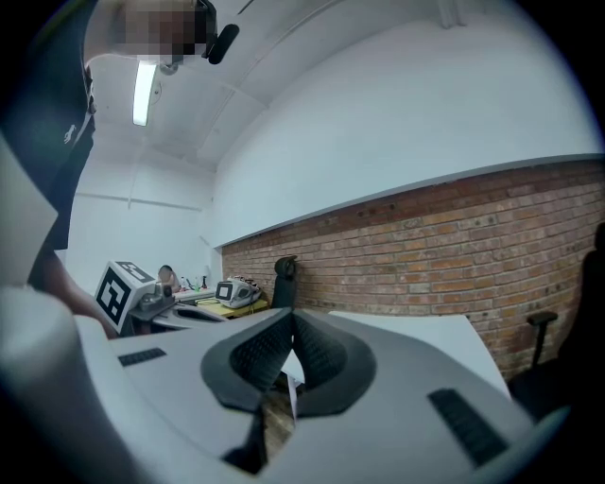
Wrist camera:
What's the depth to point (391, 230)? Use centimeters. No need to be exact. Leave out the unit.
72

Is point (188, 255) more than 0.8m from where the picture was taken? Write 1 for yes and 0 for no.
1

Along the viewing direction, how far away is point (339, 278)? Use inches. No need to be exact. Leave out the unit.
36

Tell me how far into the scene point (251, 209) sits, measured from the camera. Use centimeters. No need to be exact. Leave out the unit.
138

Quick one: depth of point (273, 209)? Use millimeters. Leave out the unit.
1163

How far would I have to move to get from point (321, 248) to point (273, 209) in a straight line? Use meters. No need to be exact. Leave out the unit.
0.51

